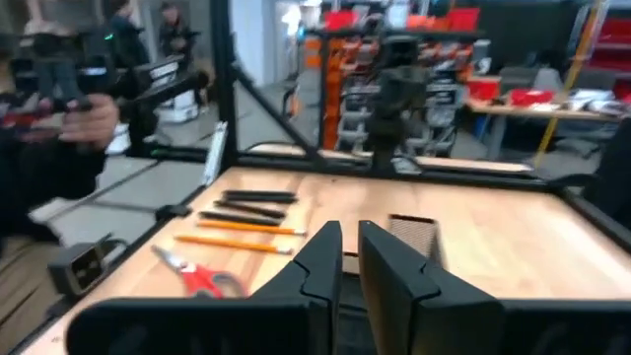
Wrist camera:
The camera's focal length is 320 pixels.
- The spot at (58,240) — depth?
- Approximately 30.6 in
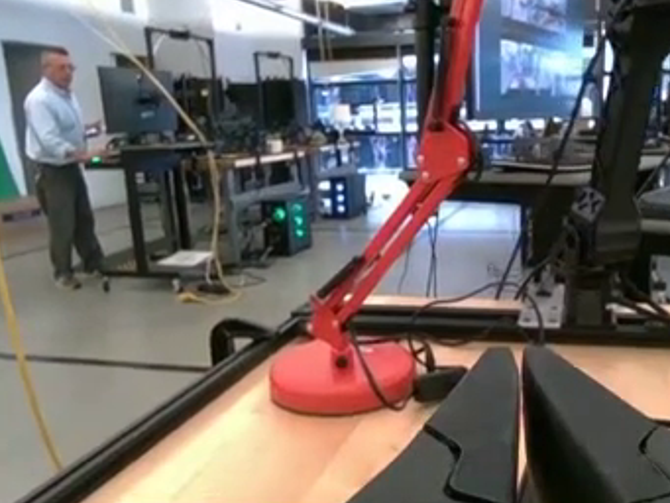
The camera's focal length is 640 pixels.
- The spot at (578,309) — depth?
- Approximately 28.1 in
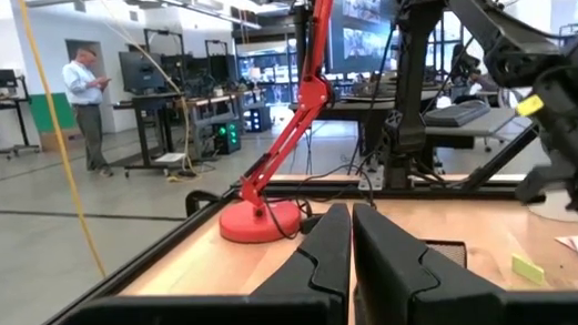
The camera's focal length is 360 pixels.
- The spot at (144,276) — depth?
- Approximately 20.4 in
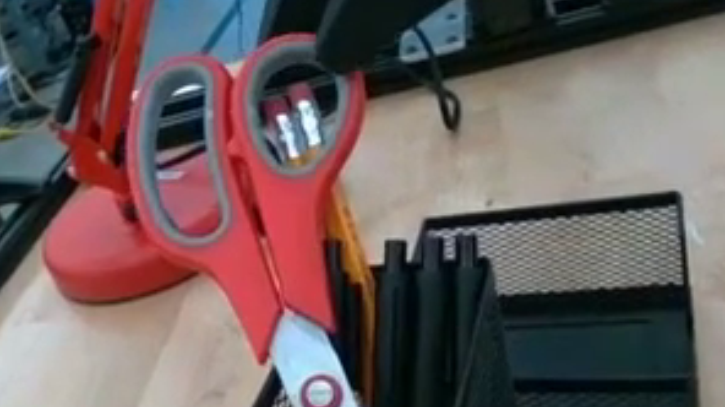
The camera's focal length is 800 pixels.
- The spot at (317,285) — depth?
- Approximately 8.3 in
